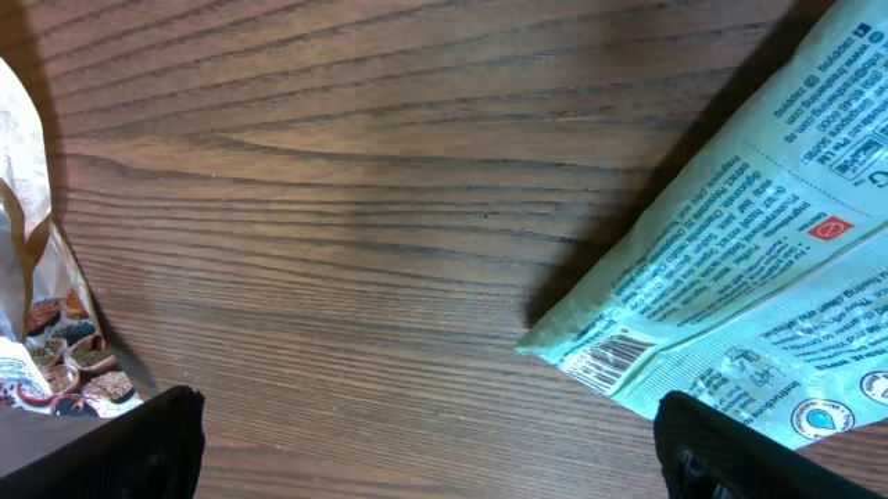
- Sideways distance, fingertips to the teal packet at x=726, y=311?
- Estimate: 7.4 cm to the right.
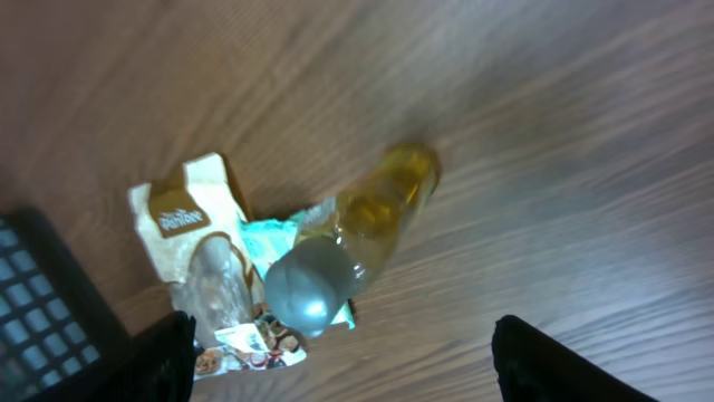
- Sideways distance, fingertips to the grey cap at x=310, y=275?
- Estimate: 1.5 cm to the left.
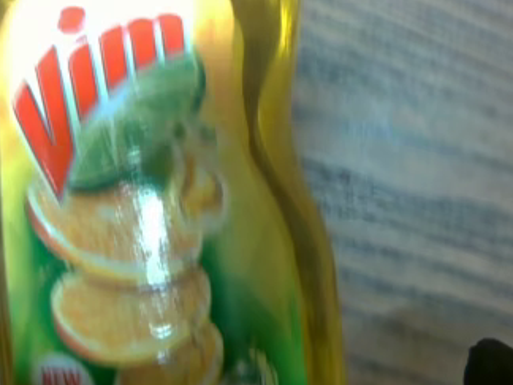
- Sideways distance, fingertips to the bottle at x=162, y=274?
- Estimate: 1.1 cm to the left.
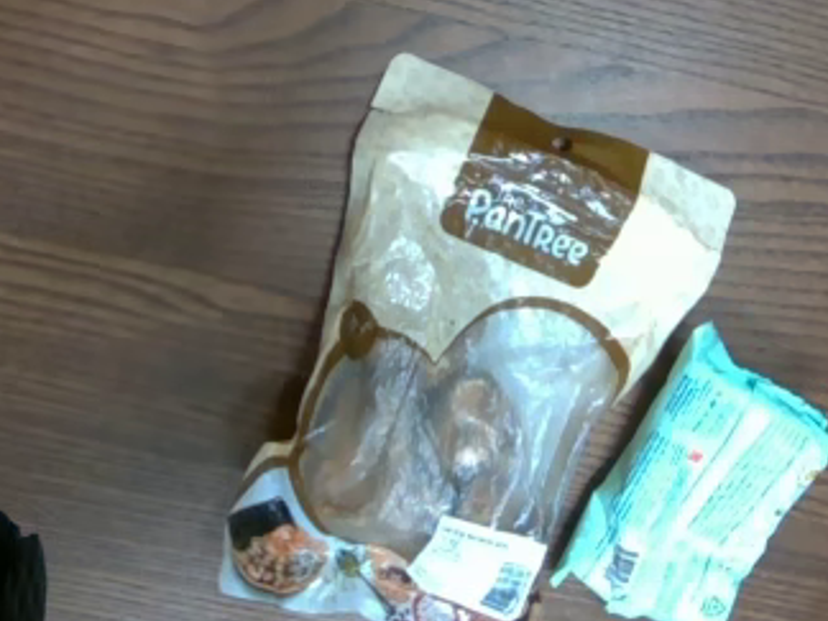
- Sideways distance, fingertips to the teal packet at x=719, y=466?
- Estimate: 11.8 cm to the right.
